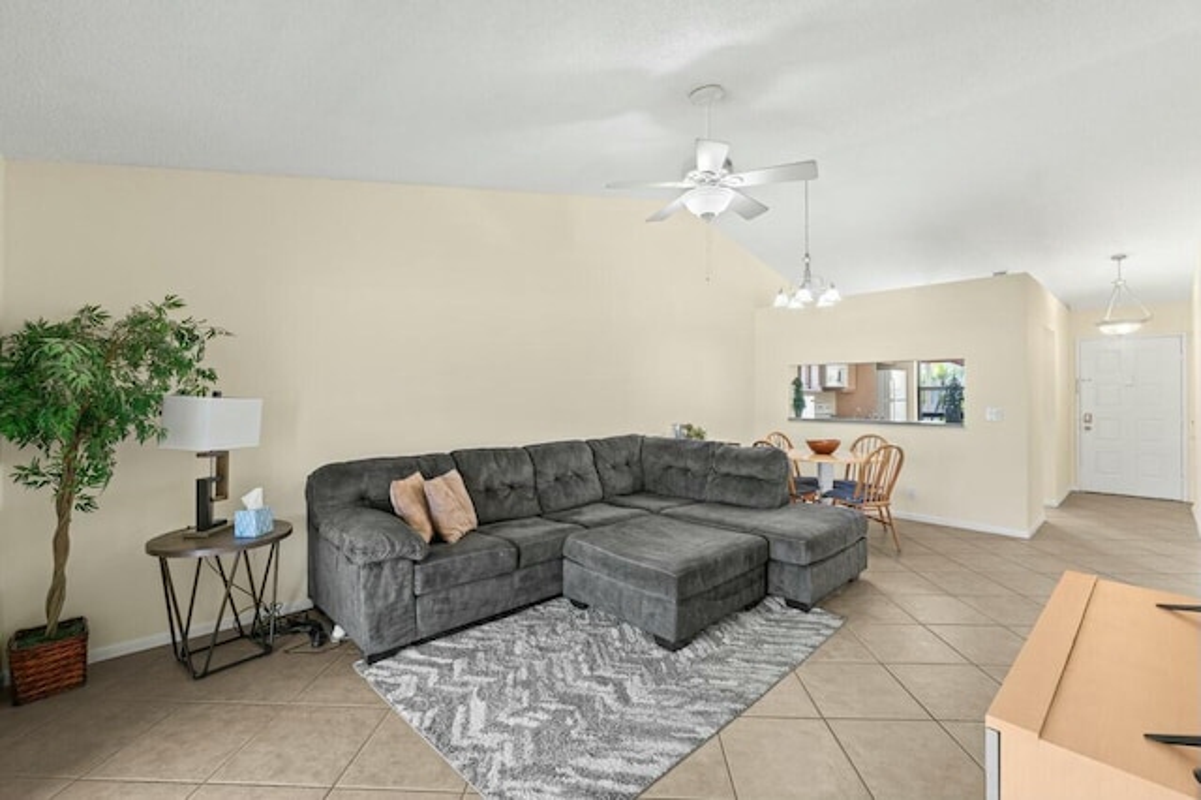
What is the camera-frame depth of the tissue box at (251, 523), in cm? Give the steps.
Edges: (232, 523), (274, 523)
Physical size across the view ≈ 20.0 cm
Apparent size = 274 - 232 = 42 px
Focal length ≈ 540 px
Distance = focal length × physical size / apparent size = 540 × 20.0 / 42 = 257.1 cm
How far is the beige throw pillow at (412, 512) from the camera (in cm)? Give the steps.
Edges: (413, 473), (427, 543)
Physical size across the view ≈ 40.0 cm
Apparent size = √((427 - 413)² + (543 - 473)²) = 71 px
Distance = focal length × physical size / apparent size = 540 × 40.0 / 71 = 304.2 cm
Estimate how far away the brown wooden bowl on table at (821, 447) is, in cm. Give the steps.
Edges: (805, 442), (841, 442)
Physical size across the view ≈ 30.3 cm
Apparent size = 841 - 805 = 36 px
Distance = focal length × physical size / apparent size = 540 × 30.3 / 36 = 454.5 cm
